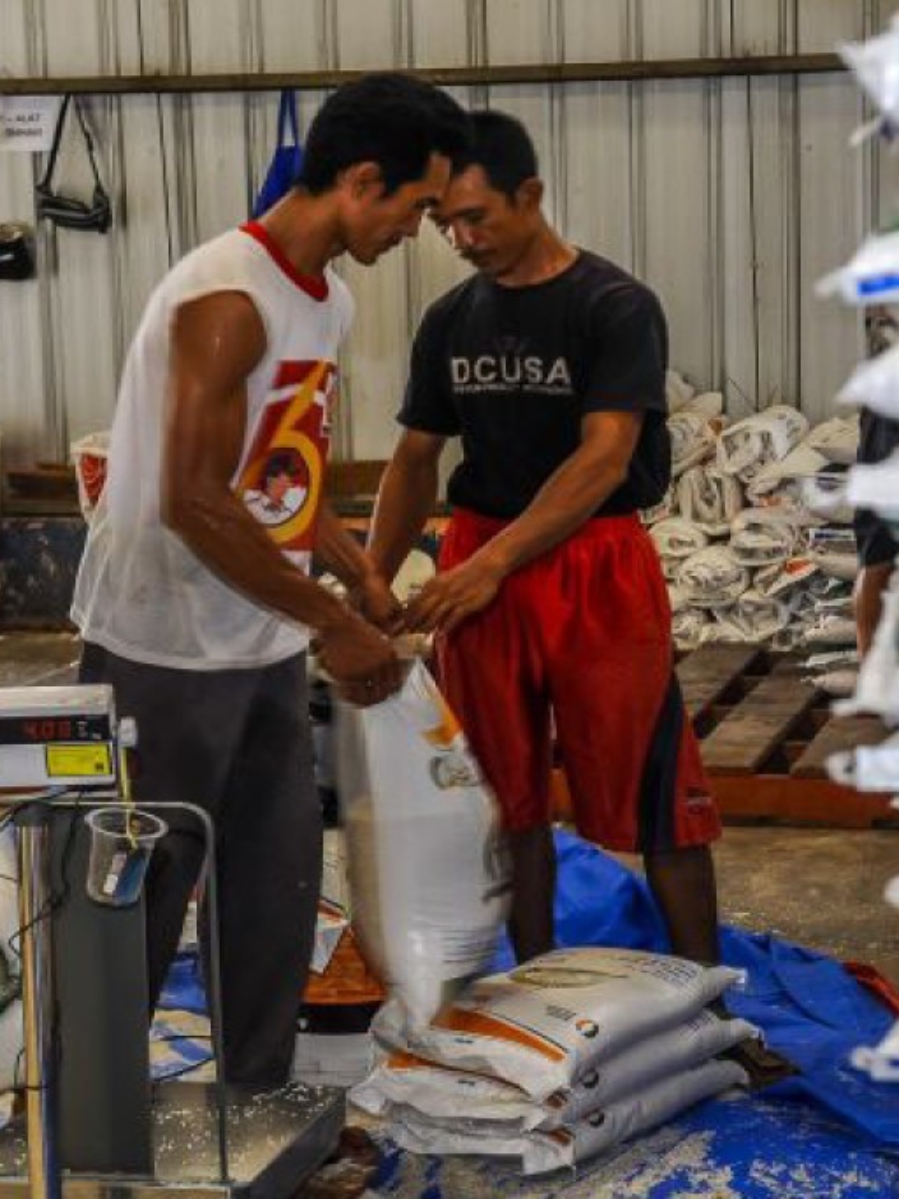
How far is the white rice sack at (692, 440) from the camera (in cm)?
950.8
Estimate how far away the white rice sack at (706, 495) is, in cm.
937.5
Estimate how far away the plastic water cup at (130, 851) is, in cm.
316.8
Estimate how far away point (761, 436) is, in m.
9.44
